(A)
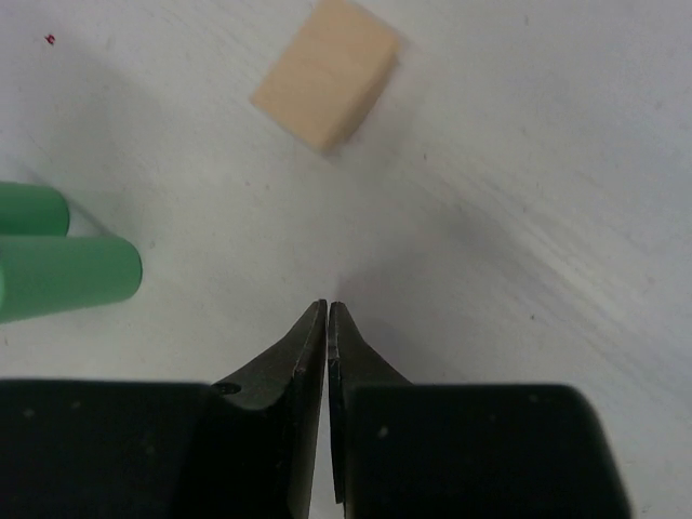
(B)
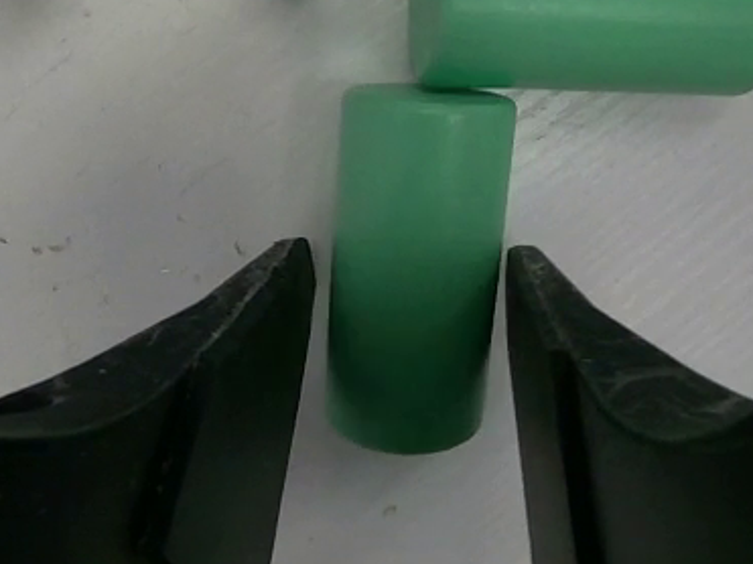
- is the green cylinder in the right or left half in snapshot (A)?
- Left.
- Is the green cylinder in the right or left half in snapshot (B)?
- Right.
